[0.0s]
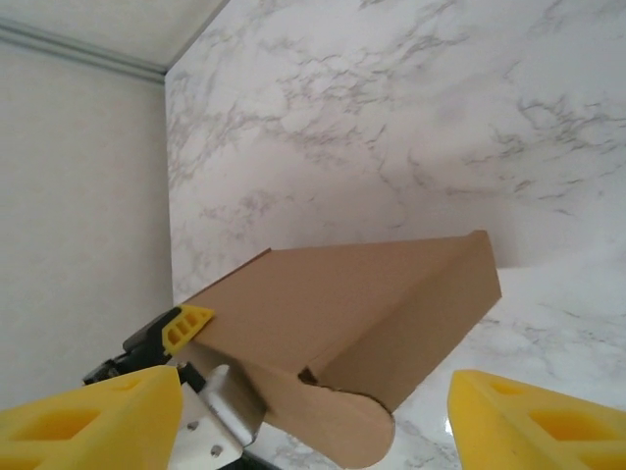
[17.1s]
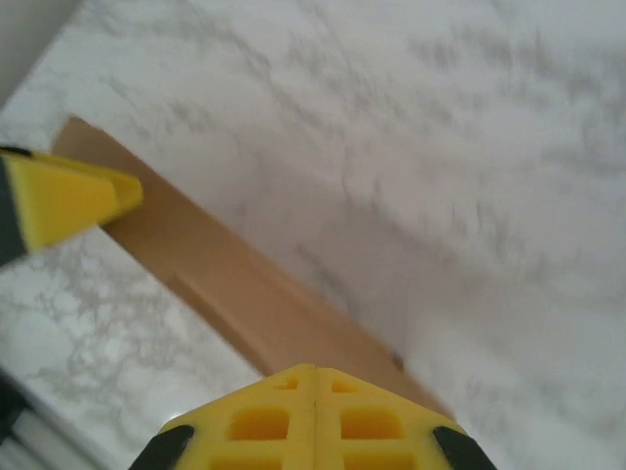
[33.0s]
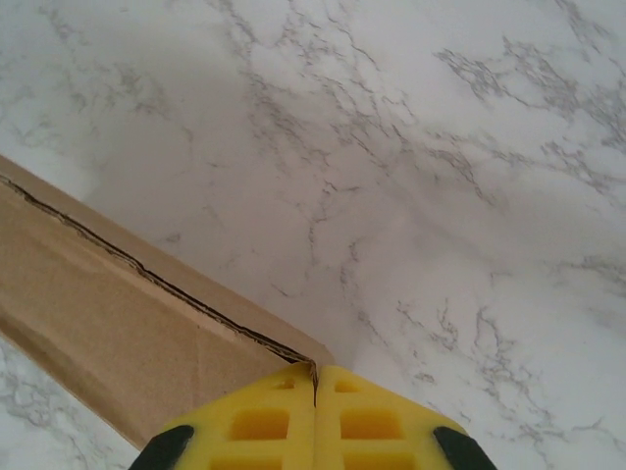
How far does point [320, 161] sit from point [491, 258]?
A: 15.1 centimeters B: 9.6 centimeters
A

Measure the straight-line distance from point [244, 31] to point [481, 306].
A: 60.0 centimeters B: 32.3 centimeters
B

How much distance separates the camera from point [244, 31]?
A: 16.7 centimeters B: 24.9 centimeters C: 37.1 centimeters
C

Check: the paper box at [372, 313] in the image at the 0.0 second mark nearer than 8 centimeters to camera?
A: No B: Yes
A

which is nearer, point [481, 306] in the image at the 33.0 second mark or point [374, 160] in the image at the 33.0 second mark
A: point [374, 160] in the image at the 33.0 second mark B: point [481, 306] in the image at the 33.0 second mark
B

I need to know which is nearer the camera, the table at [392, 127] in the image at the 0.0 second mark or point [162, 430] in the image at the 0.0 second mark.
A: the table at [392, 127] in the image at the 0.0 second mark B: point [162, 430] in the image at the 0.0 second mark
B

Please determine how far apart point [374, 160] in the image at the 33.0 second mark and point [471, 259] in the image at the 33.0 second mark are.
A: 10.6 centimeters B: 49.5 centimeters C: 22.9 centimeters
A

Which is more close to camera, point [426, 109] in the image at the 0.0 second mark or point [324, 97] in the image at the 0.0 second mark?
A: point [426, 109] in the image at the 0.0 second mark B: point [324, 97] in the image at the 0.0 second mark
A

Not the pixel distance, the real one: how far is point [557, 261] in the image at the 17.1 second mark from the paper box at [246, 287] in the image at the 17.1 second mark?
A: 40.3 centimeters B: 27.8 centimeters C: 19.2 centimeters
B

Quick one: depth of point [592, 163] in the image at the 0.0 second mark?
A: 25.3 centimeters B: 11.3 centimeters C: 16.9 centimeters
A

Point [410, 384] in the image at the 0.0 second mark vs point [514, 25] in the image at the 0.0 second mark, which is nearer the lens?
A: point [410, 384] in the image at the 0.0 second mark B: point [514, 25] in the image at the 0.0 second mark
A

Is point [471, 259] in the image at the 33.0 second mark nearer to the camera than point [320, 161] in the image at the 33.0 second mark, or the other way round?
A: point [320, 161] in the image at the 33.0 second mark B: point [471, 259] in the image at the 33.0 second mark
B

